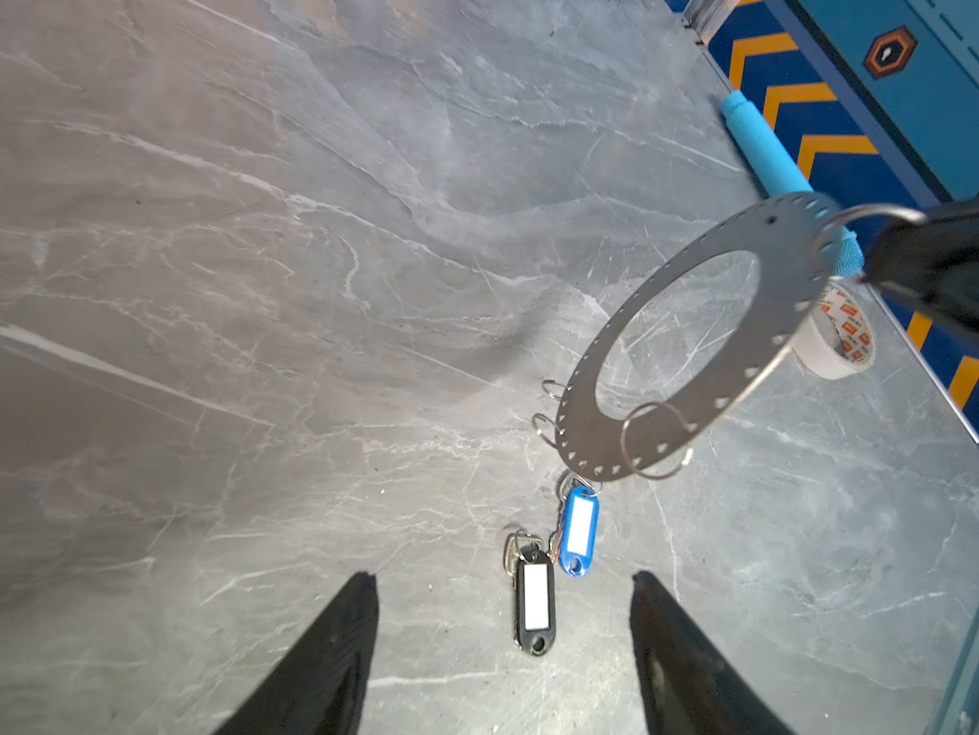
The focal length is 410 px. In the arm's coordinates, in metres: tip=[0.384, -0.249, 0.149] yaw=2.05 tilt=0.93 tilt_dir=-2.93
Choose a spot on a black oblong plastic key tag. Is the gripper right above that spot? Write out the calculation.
Black oblong plastic key tag: at (533, 575)
Going straight down, the gripper lands at: (408, 574)
Error right in the picture ≈ 0.069 m
Error up in the picture ≈ -0.001 m
Picture right, in the arm's axes = (cos(yaw), sin(yaw)) = (cos(2.05), sin(2.05)) = (-0.461, 0.887)
Picture up, in the arm's axes = (-sin(yaw), cos(yaw)) = (-0.887, -0.461)
Move = error right × picture right + error up × picture up = 0.069 × (-0.461, 0.887) + (-0.001) × (-0.887, -0.461) = (-0.031, 0.062) m
Goal = tip + move = (0.384, -0.249) + (-0.031, 0.062) = (0.353, -0.187) m
Distance to move = √((-0.031)² + 0.062²) = 0.069 m
Lined up (within 0.02 m)? 0.069 ≥ 0.02, so no
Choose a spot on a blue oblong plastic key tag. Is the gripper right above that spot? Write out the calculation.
Blue oblong plastic key tag: at (582, 506)
Going straight down, the gripper lands at: (408, 574)
Error right in the picture ≈ 0.102 m
Error up in the picture ≈ 0.034 m
Picture right, in the arm's axes = (cos(yaw), sin(yaw)) = (cos(2.05), sin(2.05)) = (-0.461, 0.887)
Picture up, in the arm's axes = (-sin(yaw), cos(yaw)) = (-0.887, -0.461)
Move = error right × picture right + error up × picture up = 0.102 × (-0.461, 0.887) + 0.034 × (-0.887, -0.461) = (-0.077, 0.075) m
Goal = tip + move = (0.384, -0.249) + (-0.077, 0.075) = (0.307, -0.174) m
Distance to move = √((-0.077)² + 0.075²) = 0.107 m
Lined up (within 0.02 m)? 0.107 ≥ 0.02, so no
